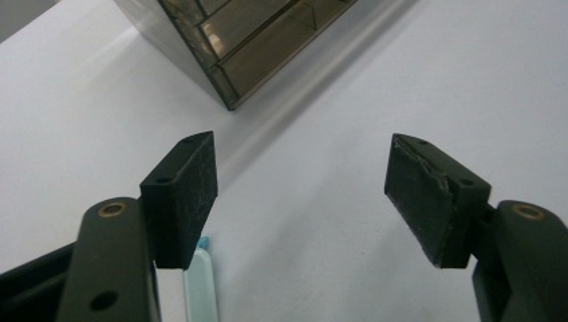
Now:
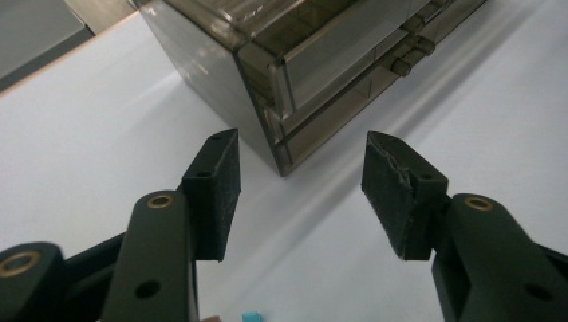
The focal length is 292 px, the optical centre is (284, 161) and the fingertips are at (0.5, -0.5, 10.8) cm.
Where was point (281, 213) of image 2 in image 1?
[230, 145]
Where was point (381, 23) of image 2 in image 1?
out of view
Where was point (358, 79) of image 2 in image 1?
[290, 4]
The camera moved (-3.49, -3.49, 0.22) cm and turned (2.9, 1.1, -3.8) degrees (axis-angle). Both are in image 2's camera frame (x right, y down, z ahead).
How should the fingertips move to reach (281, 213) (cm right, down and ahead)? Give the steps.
Same point in image 1: (230, 145)
Lens distortion: small
Without the rotation = (230, 145) rotated by (-2.9, -1.1, 3.8) degrees = (225, 156)
Parallax in y = 156 − 213 = -57 px
Pixels from centre = 156 − 161 = -5 px
Depth = (focal length × move down − pixels from centre × move ahead) ÷ parallax = (292 × (-3.49) − (-5) × 0.22) ÷ (-57) = (-1019.08 − (-1.1)) ÷ (-57) = -1017.98 ÷ (-57) = 17.9 cm
Right of the camera = (x − centre x) × depth ÷ focal length = (281 − 284) × 17.9 ÷ 292 = -0.2 cm
Down from the camera = (y − centre y) × depth ÷ focal length = (213 − 161) × 17.9 ÷ 292 = 3.2 cm
From the fingertips = (right, down, depth) − fingertips = (-0.2, 3.2, 17.9) − (0.5, -0.5, 10.8) = (-0.7, 3.7, 7.1) cm
Would the fingertips close on that exact spot? no
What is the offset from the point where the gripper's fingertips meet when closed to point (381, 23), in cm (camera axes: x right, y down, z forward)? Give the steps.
Same point in image 1: out of view, so can't triangulate
Depth by eye ≈ 13.5 cm
Right of the camera = (x − centre x) × depth ÷ focal length = (381 − 284) × 13.5 ÷ 292 = 4.5 cm
Down from the camera = (y − centre y) × depth ÷ focal length = (23 − 161) × 13.5 ÷ 292 = -6.4 cm
From the fingertips = (right, down, depth) − fingertips = (4.5, -6.4, 13.5) − (0.5, -0.5, 10.8) = (4.0, -5.9, 2.7) cm
Would the fingertips close on that exact spot? no
